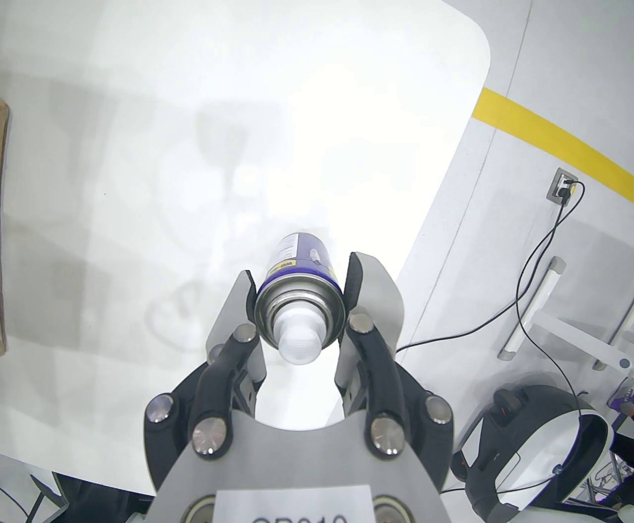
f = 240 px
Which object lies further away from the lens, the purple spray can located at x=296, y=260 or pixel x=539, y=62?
Pixel x=539, y=62.
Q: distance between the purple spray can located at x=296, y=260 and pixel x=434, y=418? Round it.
7 cm.
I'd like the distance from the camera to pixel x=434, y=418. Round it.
7 cm.
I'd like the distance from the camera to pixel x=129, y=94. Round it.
16 cm.
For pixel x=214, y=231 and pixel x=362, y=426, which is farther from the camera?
Pixel x=214, y=231.
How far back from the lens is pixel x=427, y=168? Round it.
20 cm.
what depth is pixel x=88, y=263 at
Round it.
20 cm.
